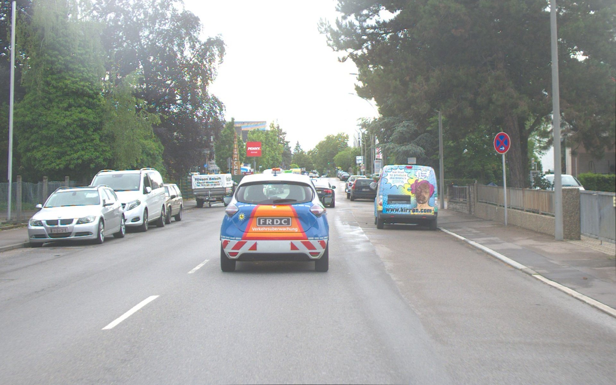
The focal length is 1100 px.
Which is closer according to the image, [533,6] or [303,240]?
[303,240]

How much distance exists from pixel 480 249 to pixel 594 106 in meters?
12.5

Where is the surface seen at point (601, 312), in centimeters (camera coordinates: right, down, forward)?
(336, 140, 1250)

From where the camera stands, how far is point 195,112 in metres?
66.2

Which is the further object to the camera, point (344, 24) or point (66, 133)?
point (66, 133)

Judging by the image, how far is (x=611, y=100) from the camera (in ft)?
115

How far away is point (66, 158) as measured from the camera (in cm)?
4188

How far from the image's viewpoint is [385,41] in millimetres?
36067

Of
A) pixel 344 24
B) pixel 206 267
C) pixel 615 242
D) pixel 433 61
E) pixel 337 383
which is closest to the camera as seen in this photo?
pixel 337 383

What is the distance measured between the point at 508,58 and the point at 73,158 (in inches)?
661

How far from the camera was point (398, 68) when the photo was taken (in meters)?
34.6

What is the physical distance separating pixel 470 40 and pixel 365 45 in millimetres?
4118

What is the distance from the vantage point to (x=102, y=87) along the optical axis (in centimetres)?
4323

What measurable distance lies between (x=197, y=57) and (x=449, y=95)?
30.4 metres

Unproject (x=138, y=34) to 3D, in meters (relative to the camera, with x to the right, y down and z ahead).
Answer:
(-10.37, -9.48, 68.02)

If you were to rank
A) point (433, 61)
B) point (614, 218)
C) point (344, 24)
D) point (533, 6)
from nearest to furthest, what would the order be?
point (614, 218) → point (533, 6) → point (433, 61) → point (344, 24)

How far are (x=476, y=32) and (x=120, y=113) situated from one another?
16050 mm

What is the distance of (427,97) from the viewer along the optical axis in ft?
110

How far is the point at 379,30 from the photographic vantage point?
36.9 meters

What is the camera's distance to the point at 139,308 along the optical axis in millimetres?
12536

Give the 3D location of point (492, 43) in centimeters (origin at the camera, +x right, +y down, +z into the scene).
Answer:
(579, -446, 3404)

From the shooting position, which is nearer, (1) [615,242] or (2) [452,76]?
(1) [615,242]

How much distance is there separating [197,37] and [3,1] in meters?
12.1
